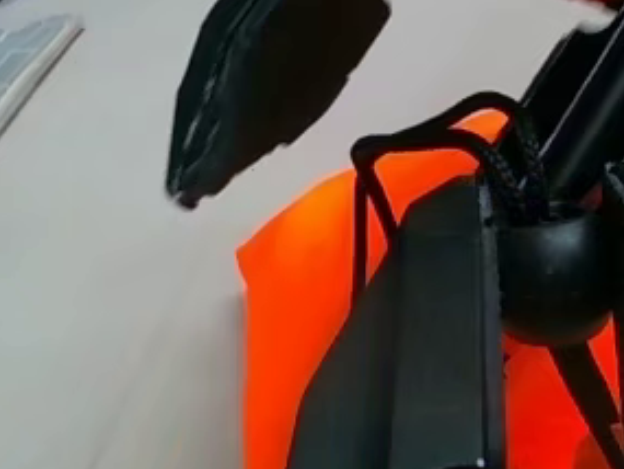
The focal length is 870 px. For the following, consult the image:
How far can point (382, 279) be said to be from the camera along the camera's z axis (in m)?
0.08

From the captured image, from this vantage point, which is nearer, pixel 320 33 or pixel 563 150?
pixel 563 150

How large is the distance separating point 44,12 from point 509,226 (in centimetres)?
63.1

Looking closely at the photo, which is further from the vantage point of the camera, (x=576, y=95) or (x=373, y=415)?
(x=576, y=95)

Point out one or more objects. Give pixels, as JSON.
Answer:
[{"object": "round black cord stopper", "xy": [550, 272]}]

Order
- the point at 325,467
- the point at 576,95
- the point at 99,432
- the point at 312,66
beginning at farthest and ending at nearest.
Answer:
the point at 99,432, the point at 312,66, the point at 576,95, the point at 325,467

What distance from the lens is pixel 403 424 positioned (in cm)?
6.5

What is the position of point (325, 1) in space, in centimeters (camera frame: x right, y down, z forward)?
(0.2, -4.0, 14.7)

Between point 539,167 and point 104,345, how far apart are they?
0.778 feet

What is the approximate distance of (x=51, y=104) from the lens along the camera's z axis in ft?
1.70

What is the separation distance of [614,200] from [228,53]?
69mm

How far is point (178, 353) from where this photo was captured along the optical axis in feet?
0.94

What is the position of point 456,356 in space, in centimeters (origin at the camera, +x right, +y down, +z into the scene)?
(1.1, 1.0, 6.8)

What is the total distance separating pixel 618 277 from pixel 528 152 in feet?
0.07

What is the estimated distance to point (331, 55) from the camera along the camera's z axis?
15.5cm

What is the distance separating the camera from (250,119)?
14.2 centimetres

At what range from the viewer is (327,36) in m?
0.15

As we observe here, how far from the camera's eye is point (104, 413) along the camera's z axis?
0.28 m
